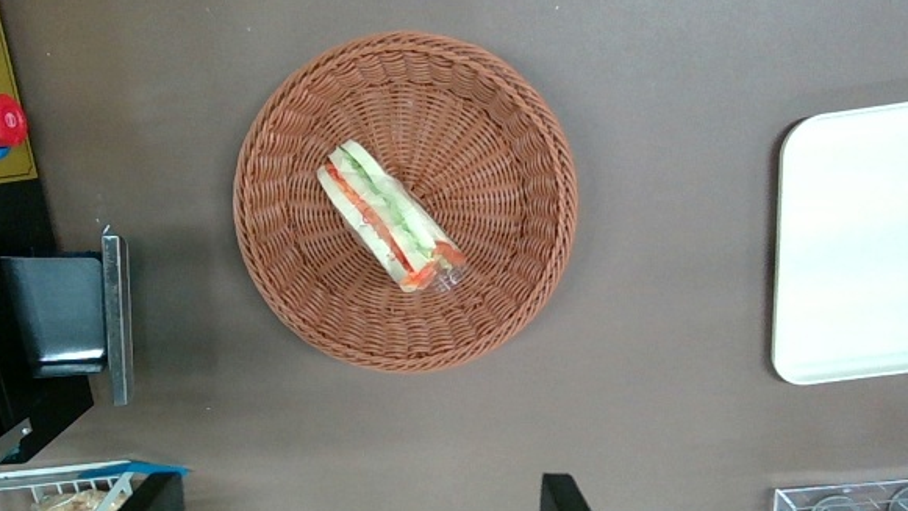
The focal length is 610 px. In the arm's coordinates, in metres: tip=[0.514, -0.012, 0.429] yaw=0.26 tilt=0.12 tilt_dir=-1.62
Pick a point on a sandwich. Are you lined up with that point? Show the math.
Sandwich: pixel (388, 217)
Where the gripper would land: (408, 247)
Error right in the image ≈ -0.017 m
Error up in the image ≈ 0.019 m
Image right, in the arm's axes = (cos(yaw), sin(yaw)) = (cos(0.26), sin(0.26)) = (0.966, 0.257)
Image up, in the arm's axes = (-sin(yaw), cos(yaw)) = (-0.257, 0.966)
Move = error right * image right + error up * image up = -0.017 * (0.966, 0.257) + 0.019 * (-0.257, 0.966) = (-0.021, 0.014) m
Goal = tip + move = (0.514, -0.012) + (-0.021, 0.014) = (0.493, 0.002) m
Length of the move = sqrt((-0.021)^2 + 0.014^2) = 0.025 m
Lined up (within 0.02 m)? 0.025 >= 0.02, so no
